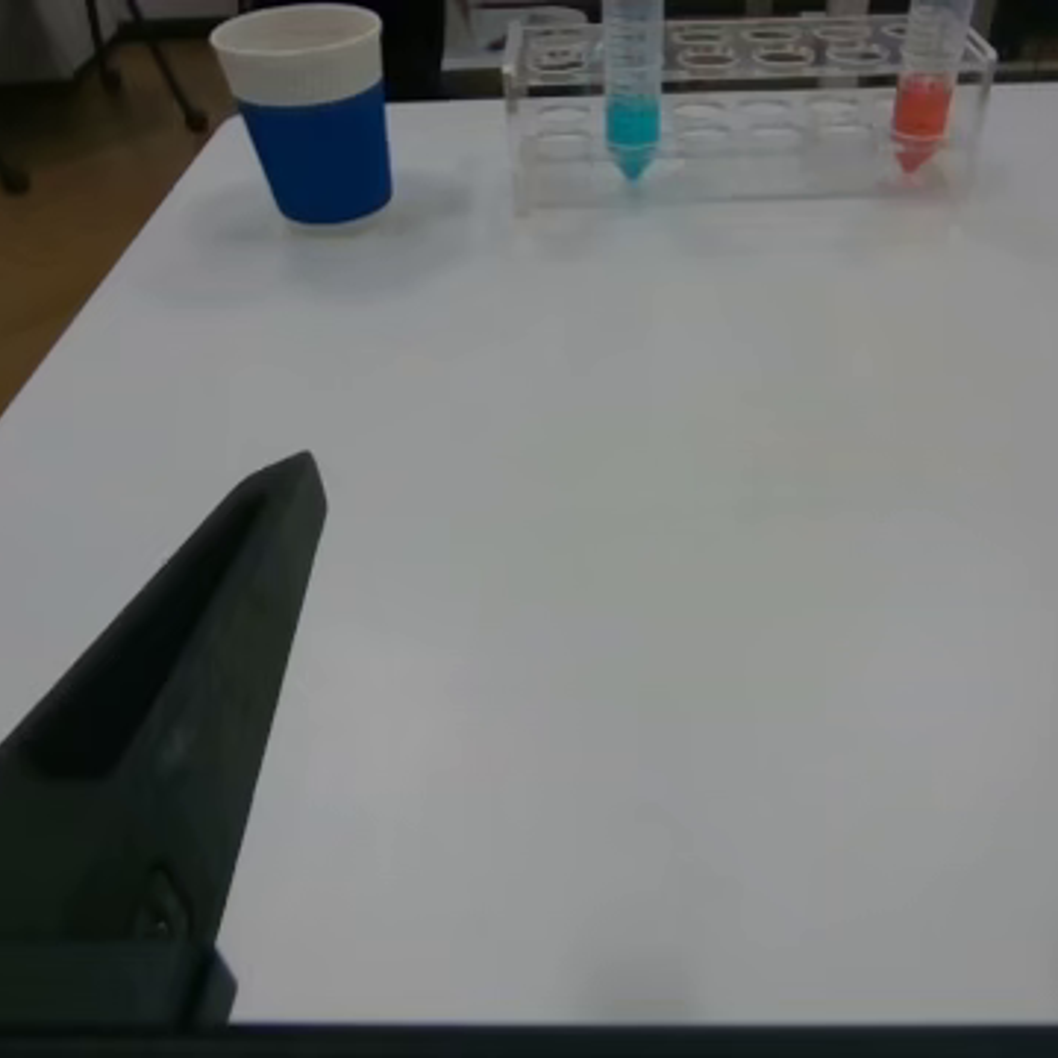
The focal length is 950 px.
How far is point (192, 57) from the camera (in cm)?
295.1
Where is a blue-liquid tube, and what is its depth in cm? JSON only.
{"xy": [642, 45], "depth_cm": 45.0}
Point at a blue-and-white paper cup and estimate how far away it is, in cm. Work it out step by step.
Position in the image: (301, 54)
Opposite edges: (244, 118), (384, 109)
Size in the image = sqrt((384 - 244)**2 + (118 - 109)**2) = 140 px
Actual size ~ 6.4 cm
Depth = focal length * actual size / size in the image = 950 * 6.4 / 140 = 43.4 cm
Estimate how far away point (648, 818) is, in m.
0.246
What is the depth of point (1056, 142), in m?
0.548
